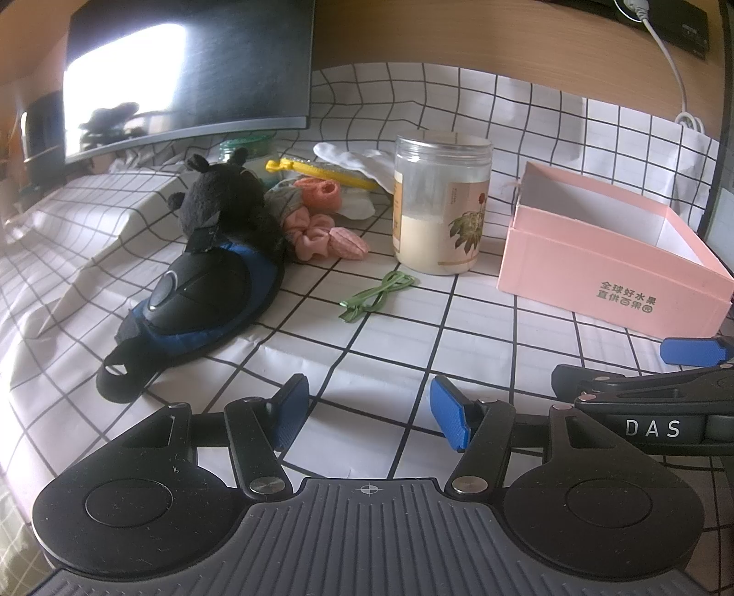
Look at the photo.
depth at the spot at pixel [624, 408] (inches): 3.8
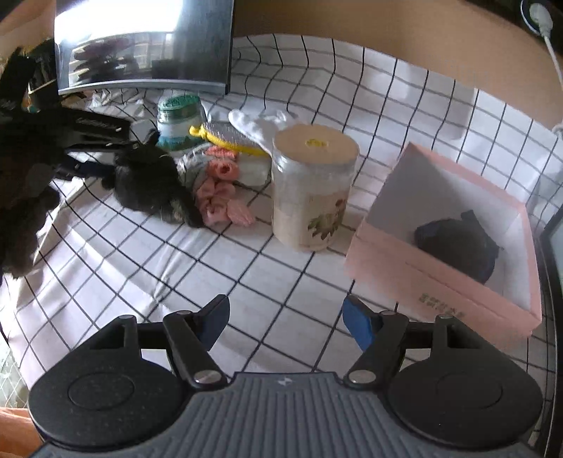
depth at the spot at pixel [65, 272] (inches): 8.7
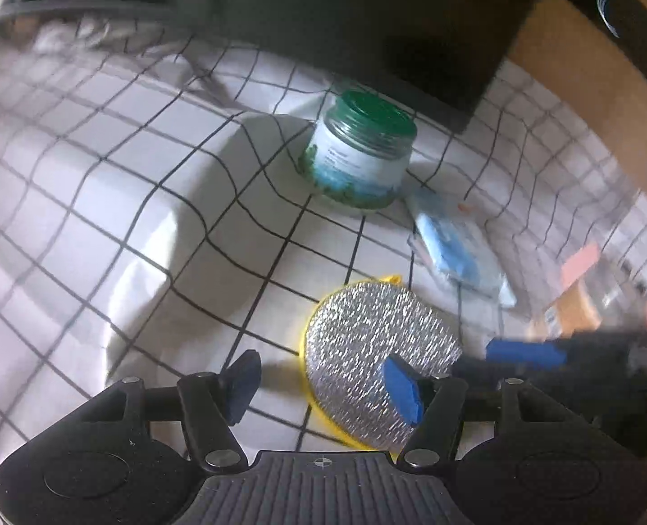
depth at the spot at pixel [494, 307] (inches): 10.5
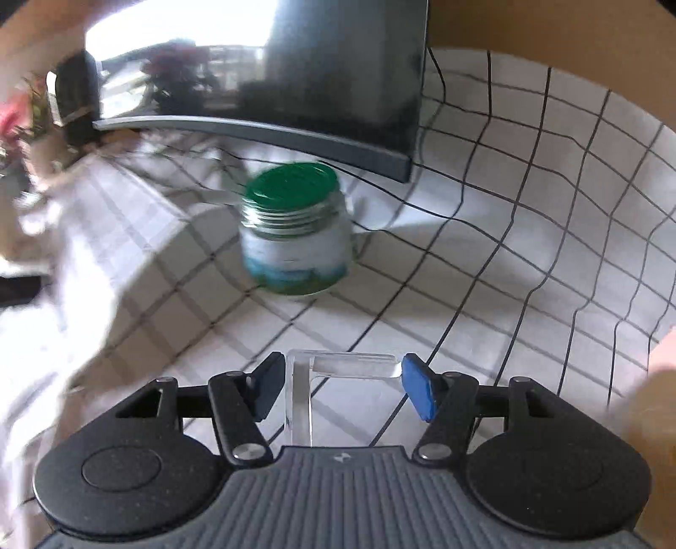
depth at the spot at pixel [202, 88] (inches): 10.7
